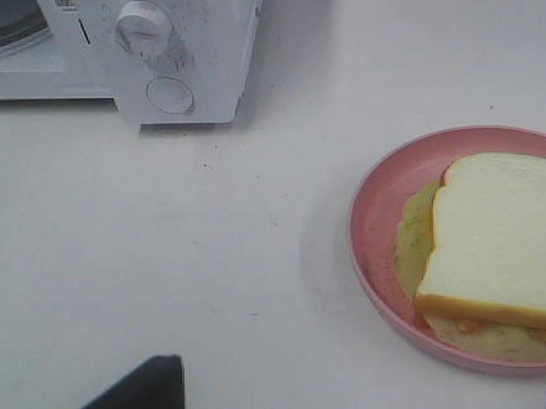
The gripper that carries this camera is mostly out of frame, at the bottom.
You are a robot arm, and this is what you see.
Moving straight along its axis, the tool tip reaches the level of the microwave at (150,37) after 36.6 centimetres.
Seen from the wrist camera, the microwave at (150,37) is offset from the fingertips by 14.6 centimetres left.
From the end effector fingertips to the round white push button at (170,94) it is 43.6 centimetres.
